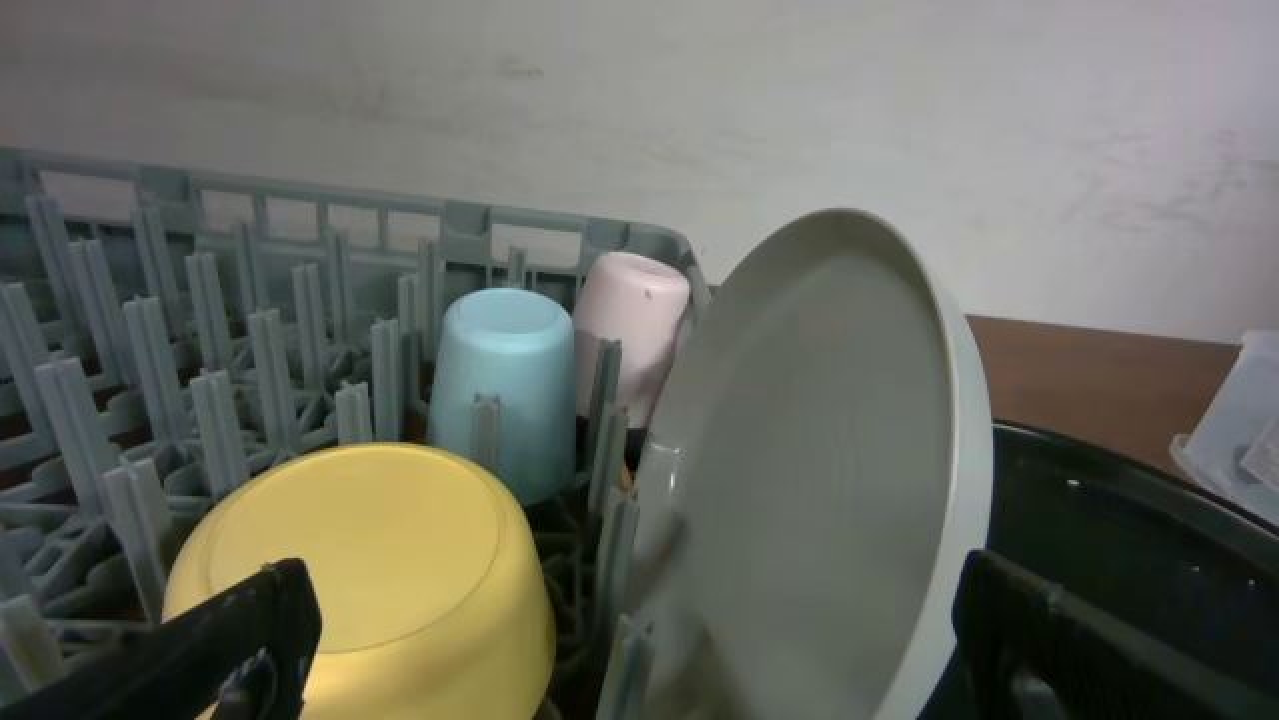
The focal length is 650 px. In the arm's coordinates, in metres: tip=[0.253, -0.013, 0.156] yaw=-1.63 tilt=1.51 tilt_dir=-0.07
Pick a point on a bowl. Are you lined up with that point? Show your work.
Bowl: pixel (360, 581)
Going straight down, the gripper lands: below the picture
Gap right in the picture ≈ -0.064 m
Gap up in the picture ≈ 0.056 m
Picture right, in the arm's axes = (cos(yaw), sin(yaw)) = (cos(-1.63), sin(-1.63)) = (-0.059, -0.998)
Picture up, in the arm's axes = (-sin(yaw), cos(yaw)) = (0.998, -0.059)
Move = gap right · picture right + gap up · picture up = -0.064 · (-0.059, -0.998) + 0.056 · (0.998, -0.059) = (0.060, 0.061) m
Target = tip + move = (0.253, -0.013) + (0.060, 0.061) = (0.313, 0.048) m
Distance to move = √(0.060² + 0.061²) = 0.086 m
Lined up (within 0.02 m)? 0.086 ≥ 0.02, so no
